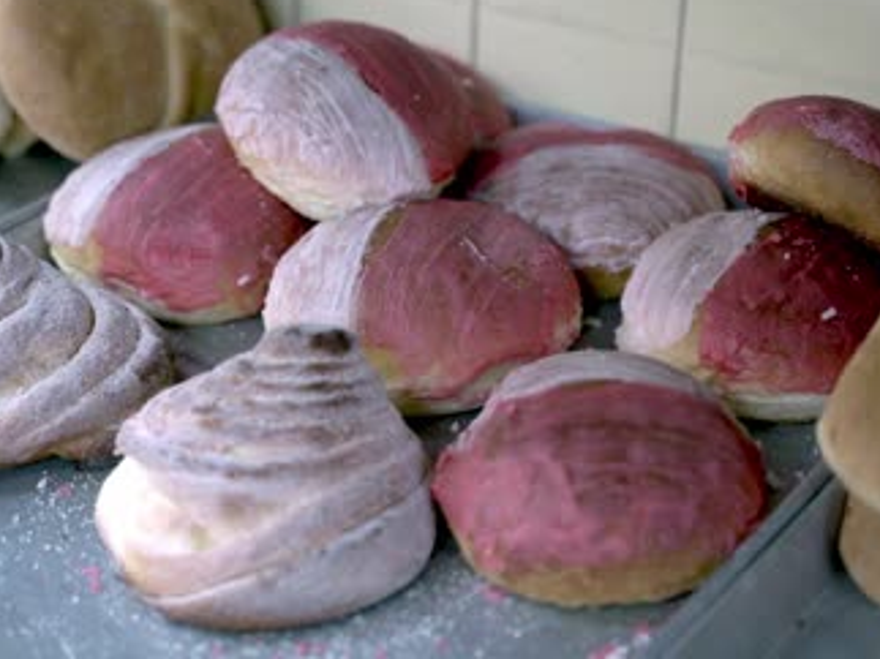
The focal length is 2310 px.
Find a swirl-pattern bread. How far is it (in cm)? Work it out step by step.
Pixel: (271, 488)
Opposite edges: (104, 540), (418, 442)
Apparent size = sqrt((418 - 104)**2 + (540 - 442)**2) = 329 px
Actual size ~ 12.2 cm
Depth = focal length * actual size / apparent size = 2310 * 12.2 / 329 = 85.7 cm
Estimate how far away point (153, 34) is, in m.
1.18
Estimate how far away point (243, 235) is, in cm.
103.2
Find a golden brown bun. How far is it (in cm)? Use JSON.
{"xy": [818, 186], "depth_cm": 95.5}
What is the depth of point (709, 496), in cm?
86.1
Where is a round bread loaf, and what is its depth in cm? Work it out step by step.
Pixel: (600, 480)
Opposite edges: (434, 488), (761, 475)
Apparent size = sqrt((761 - 434)**2 + (488 - 475)**2) = 327 px
Actual size ~ 12.2 cm
Depth = focal length * actual size / apparent size = 2310 * 12.2 / 327 = 86.2 cm
